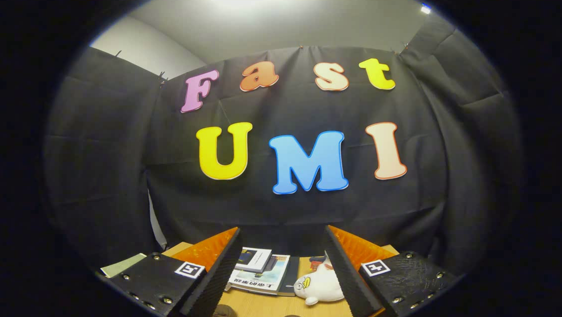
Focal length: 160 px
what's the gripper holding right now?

nothing, it's open and empty

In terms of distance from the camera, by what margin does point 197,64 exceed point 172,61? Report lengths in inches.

23.4 in

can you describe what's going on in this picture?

a fisheye view looks past two gripper fingers with orange parts toward a black cloth backdrop with big colourful letters on it. below the backdrop there's a wooden surface with some books or booklets and a white toy-like figure.

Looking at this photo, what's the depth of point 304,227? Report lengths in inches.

27.8 in

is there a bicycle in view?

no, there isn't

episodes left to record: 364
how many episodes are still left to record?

364 episodes

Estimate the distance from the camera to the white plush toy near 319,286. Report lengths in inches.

12.4 in

